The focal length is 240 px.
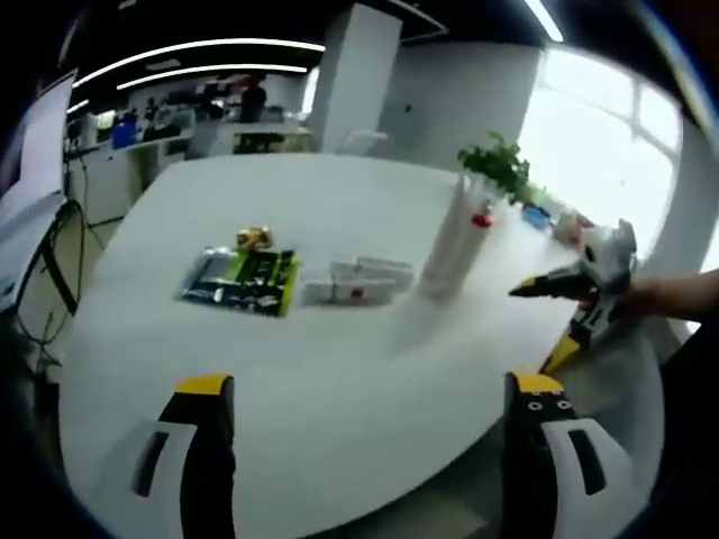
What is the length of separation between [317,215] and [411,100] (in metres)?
3.459

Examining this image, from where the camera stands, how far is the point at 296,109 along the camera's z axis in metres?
4.313

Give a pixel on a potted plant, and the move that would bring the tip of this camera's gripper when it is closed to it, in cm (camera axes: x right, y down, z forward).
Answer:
[494, 164], offset (55.8, -49.5, 71.8)

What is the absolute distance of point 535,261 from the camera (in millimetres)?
593

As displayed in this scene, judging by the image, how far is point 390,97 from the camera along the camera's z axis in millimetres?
3151

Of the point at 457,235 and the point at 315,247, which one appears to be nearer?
the point at 457,235

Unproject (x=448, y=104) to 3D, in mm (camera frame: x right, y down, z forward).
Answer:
(1102, -2144, 2455)

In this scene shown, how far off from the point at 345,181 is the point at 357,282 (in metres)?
0.541

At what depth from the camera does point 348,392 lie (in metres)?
0.208

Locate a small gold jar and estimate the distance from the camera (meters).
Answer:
[254, 237], 0.381 meters

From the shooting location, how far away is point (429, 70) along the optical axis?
2461 mm

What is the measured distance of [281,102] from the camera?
4.018m

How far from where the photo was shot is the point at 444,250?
30.8cm

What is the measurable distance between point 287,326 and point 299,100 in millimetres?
5734

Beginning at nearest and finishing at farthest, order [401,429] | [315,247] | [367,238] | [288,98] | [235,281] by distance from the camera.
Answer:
1. [401,429]
2. [235,281]
3. [315,247]
4. [367,238]
5. [288,98]

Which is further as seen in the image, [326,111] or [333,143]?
[333,143]

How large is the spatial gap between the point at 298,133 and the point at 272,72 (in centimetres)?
320.7

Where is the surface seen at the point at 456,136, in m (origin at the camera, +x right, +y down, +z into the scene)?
(1.167, -1.677, 2.540)

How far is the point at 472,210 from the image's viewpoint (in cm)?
28.9
